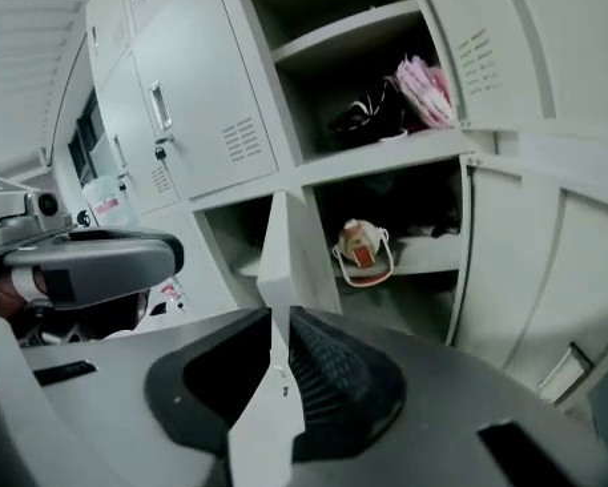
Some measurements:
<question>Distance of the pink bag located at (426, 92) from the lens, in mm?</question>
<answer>around 239 millimeters</answer>
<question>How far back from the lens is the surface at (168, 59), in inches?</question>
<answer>around 9.5 inches</answer>
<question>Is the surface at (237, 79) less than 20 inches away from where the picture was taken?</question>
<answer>yes</answer>
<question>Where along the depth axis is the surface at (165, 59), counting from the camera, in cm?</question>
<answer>around 24.1 centimeters</answer>
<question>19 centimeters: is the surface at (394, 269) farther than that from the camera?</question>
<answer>yes</answer>
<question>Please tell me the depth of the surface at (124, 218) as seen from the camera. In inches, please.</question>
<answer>around 50.8 inches</answer>
